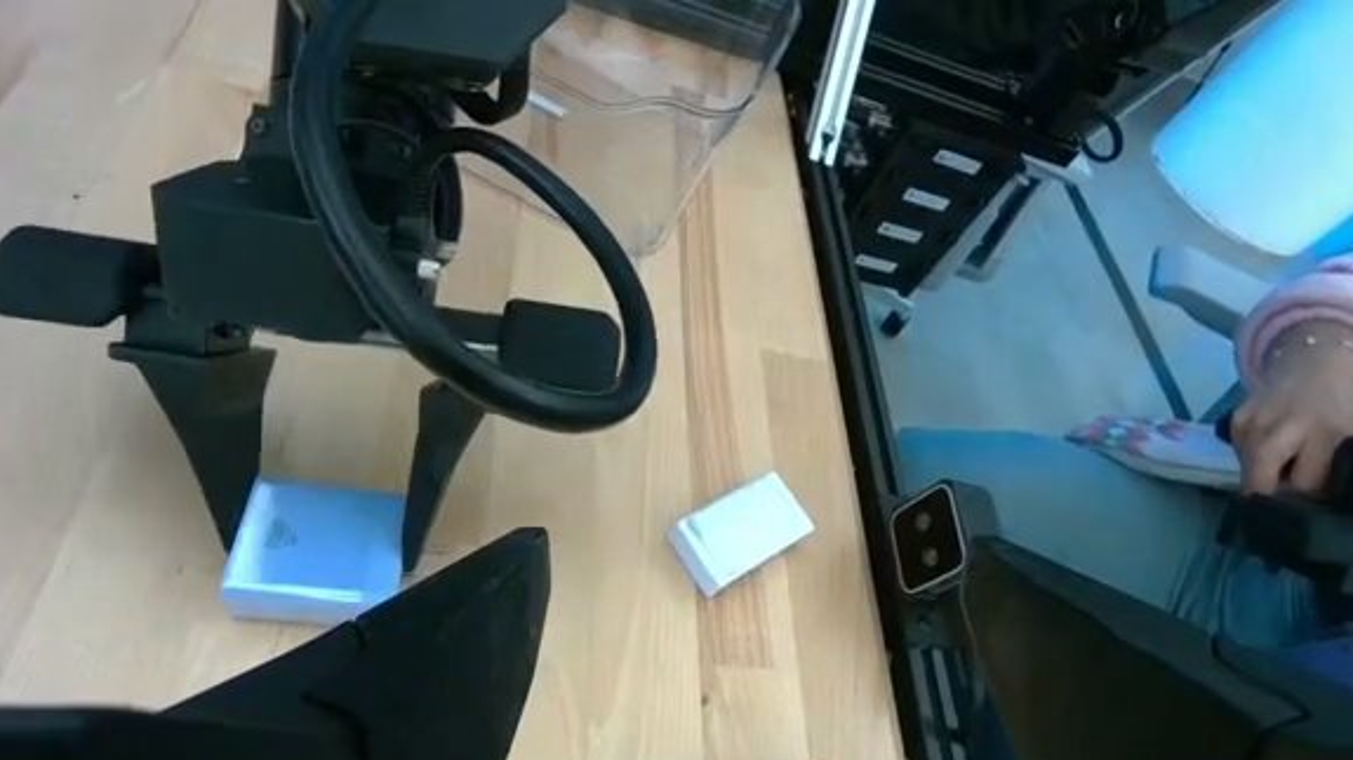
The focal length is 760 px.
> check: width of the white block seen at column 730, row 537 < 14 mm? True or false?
False
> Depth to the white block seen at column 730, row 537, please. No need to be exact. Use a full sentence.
The z-distance from the camera to the white block seen at column 730, row 537 is 337 mm.
